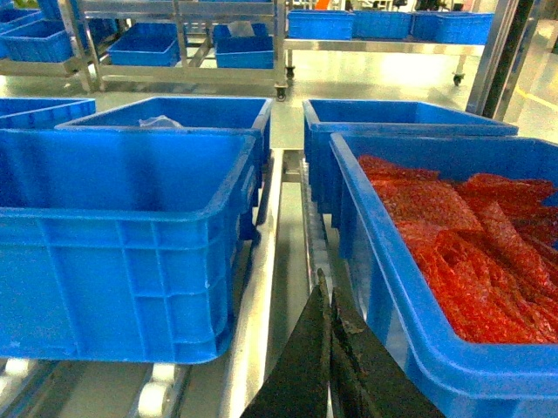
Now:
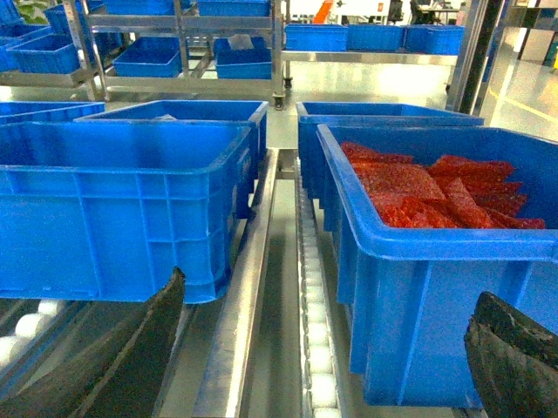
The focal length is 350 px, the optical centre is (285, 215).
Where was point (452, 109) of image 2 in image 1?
[475, 110]
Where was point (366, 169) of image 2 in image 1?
[387, 188]
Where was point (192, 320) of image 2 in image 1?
[190, 378]
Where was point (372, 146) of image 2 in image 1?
[392, 158]
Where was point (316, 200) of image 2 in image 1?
[327, 216]
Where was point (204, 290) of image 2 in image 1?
[203, 348]
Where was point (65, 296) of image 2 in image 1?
[38, 354]
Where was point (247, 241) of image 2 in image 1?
[252, 273]
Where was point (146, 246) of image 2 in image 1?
[132, 301]
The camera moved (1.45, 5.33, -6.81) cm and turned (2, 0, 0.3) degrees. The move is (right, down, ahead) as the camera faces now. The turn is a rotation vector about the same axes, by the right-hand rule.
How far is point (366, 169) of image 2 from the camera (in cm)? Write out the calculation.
Match in image 1: (387, 188)
Lens distortion: small
Without the rotation = (387, 188) rotated by (-2, 0, -0.3) degrees = (387, 200)
Shift in y = 200 - 169 = 31 px
Pixels from centre = 200 - 215 = -15 px
Depth = (focal length · move down - pixels from centre · move ahead) / shift = (350 · 5.33 - (-15) · (-6.81)) / 31 = (1865.5 - 102.15) / 31 = 1763.35 / 31 = 56.9 cm
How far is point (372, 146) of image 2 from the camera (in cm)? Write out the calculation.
Match in image 1: (392, 158)
Lens distortion: small
Without the rotation = (392, 158) rotated by (-2, 0, -0.3) degrees = (391, 170)
Shift in y = 170 - 146 = 24 px
Pixels from centre = 170 - 215 = -45 px
Depth = (focal length · move down - pixels from centre · move ahead) / shift = (350 · 5.33 - (-45) · (-6.81)) / 24 = (1865.5 - 306.45) / 24 = 1559.05 / 24 = 65.0 cm
